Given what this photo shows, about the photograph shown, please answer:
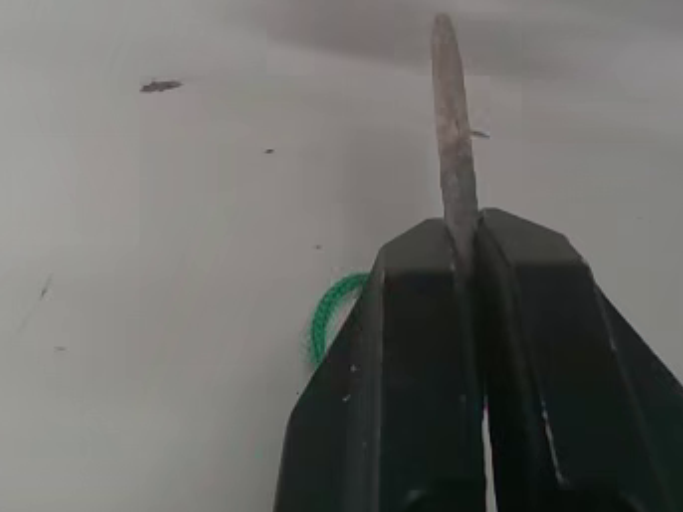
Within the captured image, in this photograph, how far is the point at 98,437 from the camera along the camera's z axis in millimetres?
119

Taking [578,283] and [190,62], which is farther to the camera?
[190,62]

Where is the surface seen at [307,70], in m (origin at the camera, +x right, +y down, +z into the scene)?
(-0.007, -0.037, 0.154)

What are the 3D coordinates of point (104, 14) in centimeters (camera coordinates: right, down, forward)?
(-4.8, -4.9, 15.7)

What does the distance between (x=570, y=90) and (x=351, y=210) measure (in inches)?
2.14

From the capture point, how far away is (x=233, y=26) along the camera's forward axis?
15.8 cm

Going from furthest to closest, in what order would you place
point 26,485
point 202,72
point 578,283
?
point 202,72
point 26,485
point 578,283

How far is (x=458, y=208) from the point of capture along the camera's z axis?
117 millimetres

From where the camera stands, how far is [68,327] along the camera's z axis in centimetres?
12.6

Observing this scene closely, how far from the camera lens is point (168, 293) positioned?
129 millimetres

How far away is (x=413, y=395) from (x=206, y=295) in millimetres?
70

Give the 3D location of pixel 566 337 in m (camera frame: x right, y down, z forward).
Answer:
(0.020, 0.007, 0.069)

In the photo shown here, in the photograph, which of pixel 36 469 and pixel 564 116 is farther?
pixel 564 116

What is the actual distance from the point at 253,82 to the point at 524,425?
104 millimetres

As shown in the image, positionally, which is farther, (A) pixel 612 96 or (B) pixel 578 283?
(A) pixel 612 96

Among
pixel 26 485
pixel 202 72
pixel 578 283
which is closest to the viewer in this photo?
pixel 578 283

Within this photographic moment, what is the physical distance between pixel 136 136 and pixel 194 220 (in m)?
0.021

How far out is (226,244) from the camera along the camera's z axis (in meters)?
0.135

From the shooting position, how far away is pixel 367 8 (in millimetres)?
162

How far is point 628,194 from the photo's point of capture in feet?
0.476

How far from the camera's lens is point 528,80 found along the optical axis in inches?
6.14

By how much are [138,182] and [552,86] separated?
0.273ft
